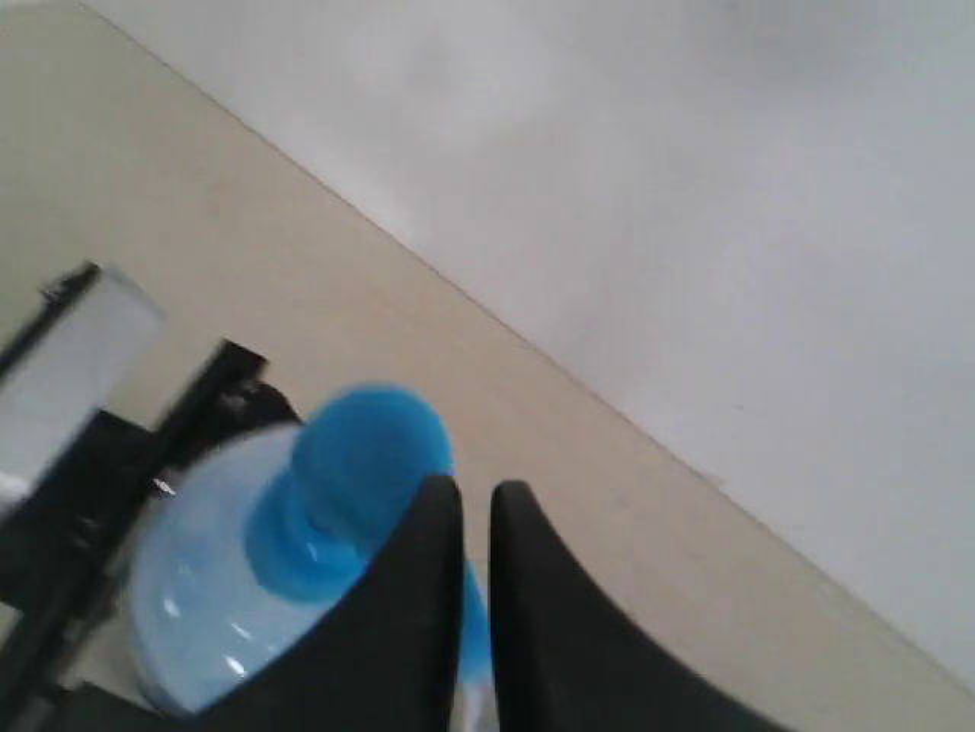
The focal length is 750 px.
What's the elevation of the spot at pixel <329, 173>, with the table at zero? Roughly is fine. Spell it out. two centimetres
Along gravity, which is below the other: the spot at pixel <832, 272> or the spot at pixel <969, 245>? the spot at pixel <832, 272>
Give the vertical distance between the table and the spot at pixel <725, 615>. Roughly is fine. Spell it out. zero centimetres
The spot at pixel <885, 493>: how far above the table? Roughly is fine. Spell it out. eight centimetres
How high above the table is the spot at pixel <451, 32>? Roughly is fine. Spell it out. nineteen centimetres
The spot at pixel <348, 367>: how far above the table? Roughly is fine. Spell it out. zero centimetres
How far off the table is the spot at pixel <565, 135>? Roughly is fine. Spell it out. seventeen centimetres
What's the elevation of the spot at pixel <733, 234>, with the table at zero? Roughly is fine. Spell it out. seventeen centimetres
